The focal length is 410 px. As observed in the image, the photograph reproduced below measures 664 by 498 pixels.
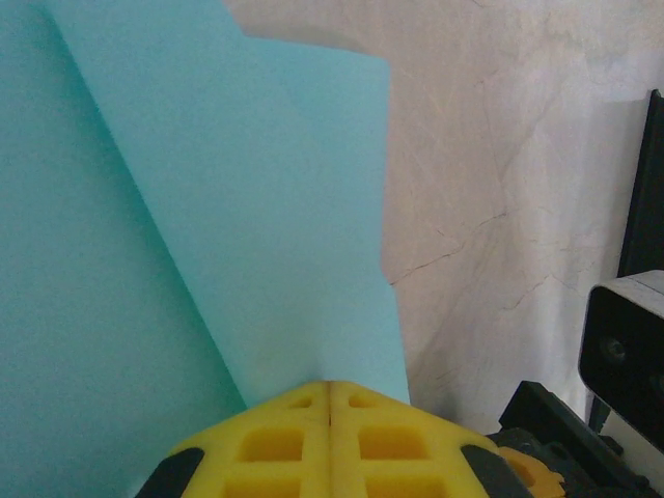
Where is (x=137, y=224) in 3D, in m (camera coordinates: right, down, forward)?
(-0.032, -0.004, 0.069)

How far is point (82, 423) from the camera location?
6.8cm

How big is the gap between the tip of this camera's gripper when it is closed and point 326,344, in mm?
13

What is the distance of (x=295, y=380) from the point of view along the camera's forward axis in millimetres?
91

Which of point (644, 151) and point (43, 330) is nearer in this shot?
point (43, 330)

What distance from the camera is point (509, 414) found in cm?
17.0

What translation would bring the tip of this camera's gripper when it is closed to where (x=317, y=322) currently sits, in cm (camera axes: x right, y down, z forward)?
(-0.3, -1.9, 0.2)

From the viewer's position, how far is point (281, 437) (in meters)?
0.072

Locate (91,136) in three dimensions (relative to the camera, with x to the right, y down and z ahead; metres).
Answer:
(-0.036, -0.018, 0.062)

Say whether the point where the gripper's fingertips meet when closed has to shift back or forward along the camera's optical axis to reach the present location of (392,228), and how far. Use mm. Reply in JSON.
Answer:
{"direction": "forward", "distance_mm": 27}

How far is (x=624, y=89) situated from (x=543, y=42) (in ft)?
0.547

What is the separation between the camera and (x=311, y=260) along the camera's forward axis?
0.299ft

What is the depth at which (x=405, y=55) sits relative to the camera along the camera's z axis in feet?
0.367

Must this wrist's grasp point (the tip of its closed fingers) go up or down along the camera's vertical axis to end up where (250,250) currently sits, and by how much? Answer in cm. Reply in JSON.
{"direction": "up", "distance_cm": 3.5}

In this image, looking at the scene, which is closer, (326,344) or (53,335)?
(53,335)

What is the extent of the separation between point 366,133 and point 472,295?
3.61 inches

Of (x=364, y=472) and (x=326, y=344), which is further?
(x=326, y=344)

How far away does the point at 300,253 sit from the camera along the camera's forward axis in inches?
3.46

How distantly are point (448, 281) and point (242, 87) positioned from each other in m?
0.106

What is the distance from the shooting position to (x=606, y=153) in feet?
0.921

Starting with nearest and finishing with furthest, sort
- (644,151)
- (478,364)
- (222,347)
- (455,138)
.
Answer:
(222,347), (455,138), (478,364), (644,151)

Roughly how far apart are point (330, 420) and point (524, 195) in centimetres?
15.6

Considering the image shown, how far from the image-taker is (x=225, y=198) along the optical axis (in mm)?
73

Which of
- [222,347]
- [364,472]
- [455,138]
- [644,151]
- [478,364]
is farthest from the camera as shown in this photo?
[644,151]

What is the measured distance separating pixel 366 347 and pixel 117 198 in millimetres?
72

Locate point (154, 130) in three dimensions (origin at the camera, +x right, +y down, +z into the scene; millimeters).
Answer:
(-27, -19, 62)

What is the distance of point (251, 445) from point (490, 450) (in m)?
0.039
